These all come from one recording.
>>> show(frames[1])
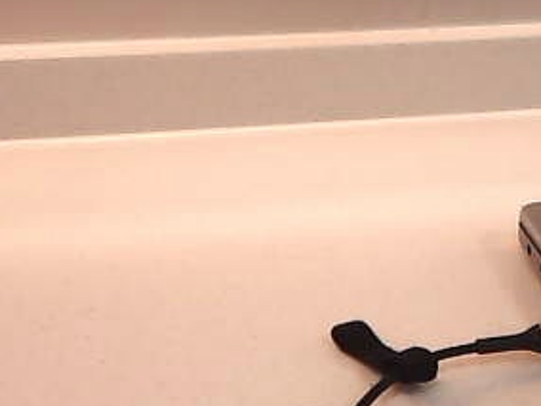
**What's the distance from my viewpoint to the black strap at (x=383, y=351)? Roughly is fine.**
Maybe 30 centimetres.

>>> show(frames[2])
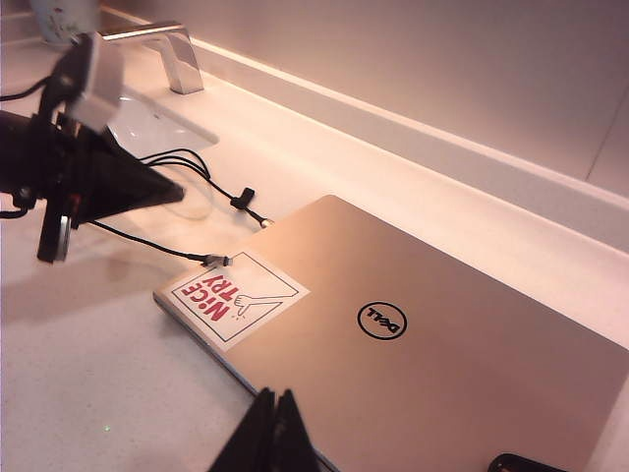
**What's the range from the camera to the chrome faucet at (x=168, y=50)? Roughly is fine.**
It's roughly 74 centimetres from the lens.

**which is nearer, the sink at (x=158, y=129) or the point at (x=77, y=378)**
The nearer one is the point at (x=77, y=378).

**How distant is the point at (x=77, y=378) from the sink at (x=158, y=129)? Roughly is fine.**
approx 45 centimetres

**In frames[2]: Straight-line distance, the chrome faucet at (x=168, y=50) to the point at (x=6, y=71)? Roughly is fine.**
Roughly 36 centimetres in a straight line.

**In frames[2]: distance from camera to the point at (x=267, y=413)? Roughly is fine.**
Roughly 9 centimetres from the viewpoint.

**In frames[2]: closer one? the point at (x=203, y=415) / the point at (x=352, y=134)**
The point at (x=203, y=415) is nearer.

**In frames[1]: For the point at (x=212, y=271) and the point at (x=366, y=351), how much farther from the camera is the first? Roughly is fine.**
The point at (x=212, y=271) is farther by 7 centimetres.

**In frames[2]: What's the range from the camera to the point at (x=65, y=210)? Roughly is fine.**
Roughly 32 centimetres from the viewpoint.

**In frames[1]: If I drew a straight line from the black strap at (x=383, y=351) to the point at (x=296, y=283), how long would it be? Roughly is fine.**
Best guess: 7 centimetres.

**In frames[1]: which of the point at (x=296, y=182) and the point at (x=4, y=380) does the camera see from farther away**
The more distant is the point at (x=296, y=182).

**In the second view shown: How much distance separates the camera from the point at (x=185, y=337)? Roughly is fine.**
It's roughly 36 centimetres from the lens.

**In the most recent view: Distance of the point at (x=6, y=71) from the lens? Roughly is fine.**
Approximately 84 centimetres.

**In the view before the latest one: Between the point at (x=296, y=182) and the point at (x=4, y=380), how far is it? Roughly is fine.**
Close to 18 centimetres.

